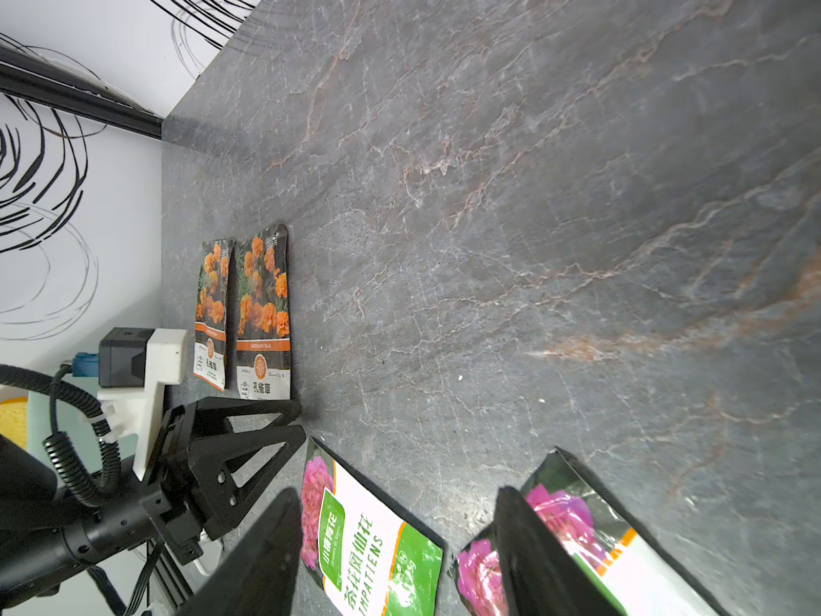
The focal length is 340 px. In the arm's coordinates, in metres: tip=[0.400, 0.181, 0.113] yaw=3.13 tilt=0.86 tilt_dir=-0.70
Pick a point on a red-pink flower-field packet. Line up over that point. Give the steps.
Red-pink flower-field packet: at (640, 584)
Going straight down, the gripper lands at: (540, 423)
Gap right in the picture ~ 0.041 m
Gap up in the picture ~ -0.053 m
Picture right, in the arm's axes = (cos(yaw), sin(yaw)) = (cos(3.13), sin(3.13)) = (-1.000, 0.012)
Picture up, in the arm's axes = (-sin(yaw), cos(yaw)) = (-0.012, -1.000)
Move = gap right * picture right + gap up * picture up = 0.041 * (-1.000, 0.012) + (-0.053) * (-0.012, -1.000) = (-0.040, 0.053) m
New position = tip + move = (0.400, 0.181) + (-0.040, 0.053) = (0.360, 0.234) m
Distance to move = sqrt((-0.040)**2 + 0.053**2) = 0.066 m
Lined up already (within 0.02 m)? 0.066 >= 0.02, so no
